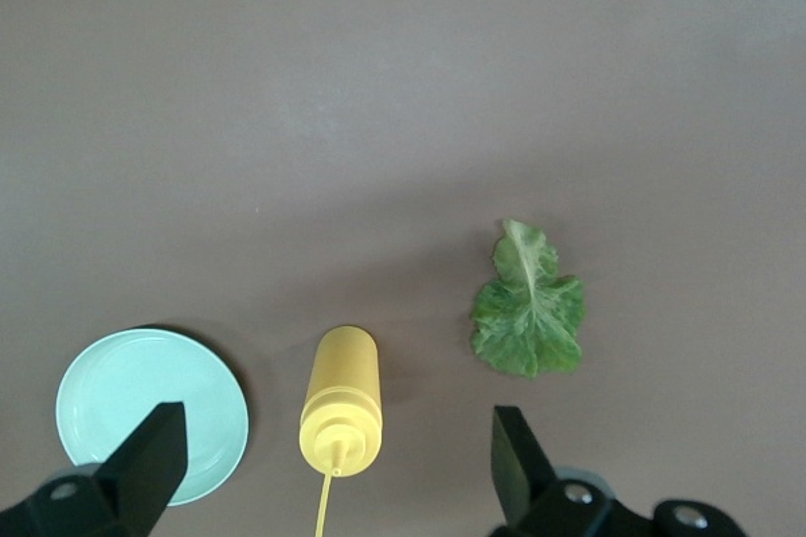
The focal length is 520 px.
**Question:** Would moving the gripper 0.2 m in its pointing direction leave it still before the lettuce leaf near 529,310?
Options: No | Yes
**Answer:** Yes

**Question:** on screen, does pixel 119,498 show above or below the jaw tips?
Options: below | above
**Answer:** below

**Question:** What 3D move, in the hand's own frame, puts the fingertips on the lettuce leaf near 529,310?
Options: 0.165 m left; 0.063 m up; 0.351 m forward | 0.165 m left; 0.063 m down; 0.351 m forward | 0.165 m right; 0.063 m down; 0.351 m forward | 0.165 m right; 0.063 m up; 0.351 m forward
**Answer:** 0.165 m right; 0.063 m down; 0.351 m forward

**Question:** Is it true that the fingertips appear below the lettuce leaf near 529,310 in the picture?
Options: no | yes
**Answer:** yes

